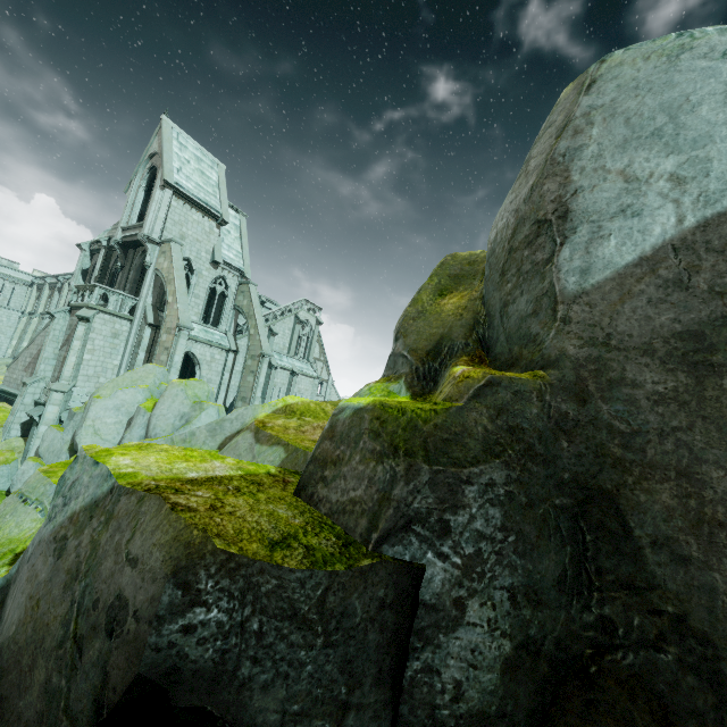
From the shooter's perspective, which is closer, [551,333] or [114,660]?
[114,660]

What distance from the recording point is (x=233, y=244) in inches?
1227

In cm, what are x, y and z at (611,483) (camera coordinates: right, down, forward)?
(129, 62, 189)

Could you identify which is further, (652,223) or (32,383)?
(32,383)

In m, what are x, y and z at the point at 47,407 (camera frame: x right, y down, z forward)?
(-18.03, 2.49, 20.72)

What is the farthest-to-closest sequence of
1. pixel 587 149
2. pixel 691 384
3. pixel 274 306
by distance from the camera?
pixel 274 306
pixel 587 149
pixel 691 384

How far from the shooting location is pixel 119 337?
78.3ft

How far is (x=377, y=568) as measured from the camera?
5.54 feet

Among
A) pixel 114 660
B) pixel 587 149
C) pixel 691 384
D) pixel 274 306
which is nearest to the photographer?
pixel 114 660

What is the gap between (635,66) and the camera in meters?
2.52

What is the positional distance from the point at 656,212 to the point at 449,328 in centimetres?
155

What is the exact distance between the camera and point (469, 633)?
71.5 inches

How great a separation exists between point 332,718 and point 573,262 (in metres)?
2.70

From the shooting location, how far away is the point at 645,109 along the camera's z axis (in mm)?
2387

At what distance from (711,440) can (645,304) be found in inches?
30.6

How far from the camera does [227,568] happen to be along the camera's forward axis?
1.43 metres

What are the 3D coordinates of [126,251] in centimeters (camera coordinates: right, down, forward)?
(-1746, -825, 2680)

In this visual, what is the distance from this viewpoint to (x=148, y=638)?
1.29 m

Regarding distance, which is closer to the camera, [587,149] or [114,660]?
[114,660]

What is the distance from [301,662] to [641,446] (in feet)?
6.16

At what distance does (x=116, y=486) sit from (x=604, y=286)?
2889 millimetres

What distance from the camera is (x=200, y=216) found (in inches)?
1088

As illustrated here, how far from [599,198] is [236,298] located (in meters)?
31.2
